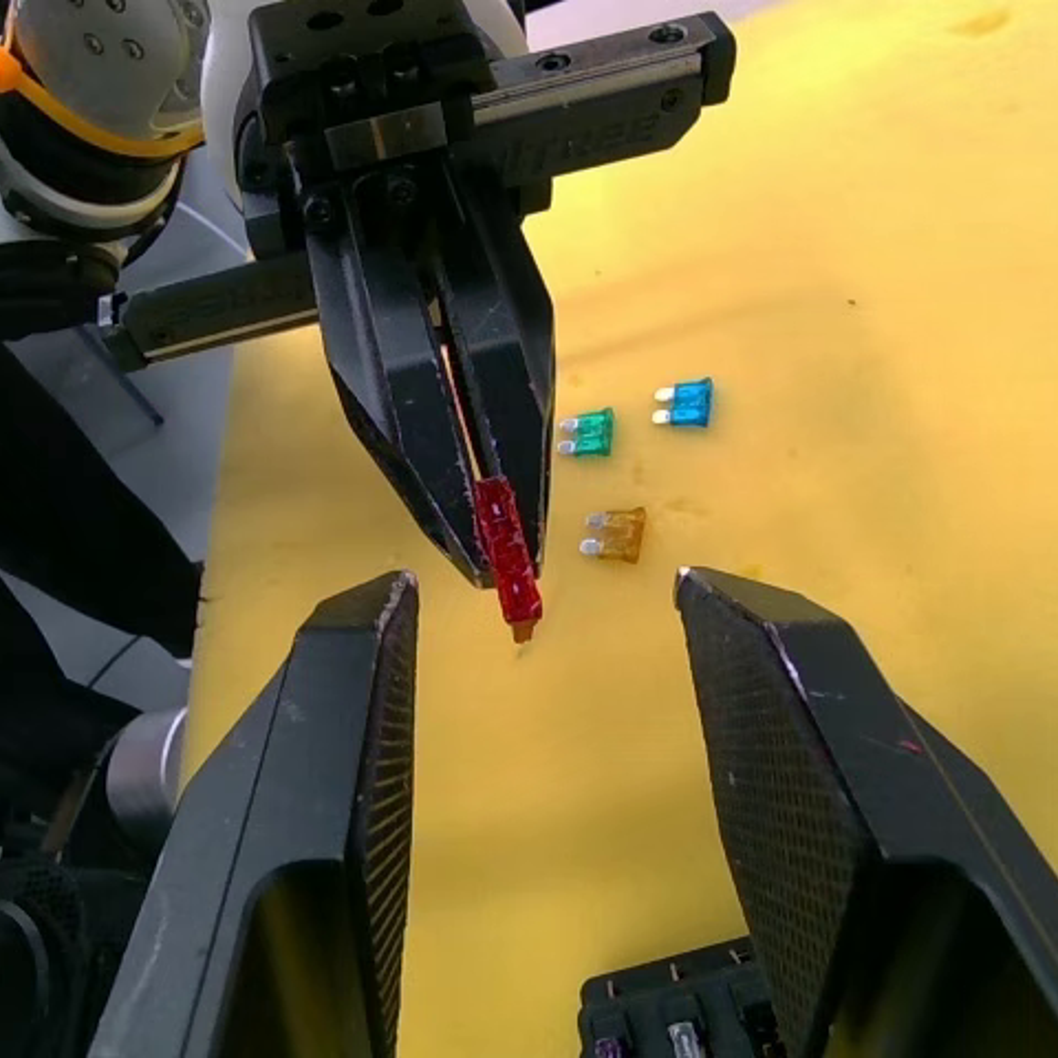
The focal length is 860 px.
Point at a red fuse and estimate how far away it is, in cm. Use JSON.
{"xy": [499, 519], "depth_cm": 10.3}
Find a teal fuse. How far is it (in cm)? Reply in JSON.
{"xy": [591, 428], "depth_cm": 30.0}
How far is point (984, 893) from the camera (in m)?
0.06
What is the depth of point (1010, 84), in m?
0.35
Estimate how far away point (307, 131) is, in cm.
13.6
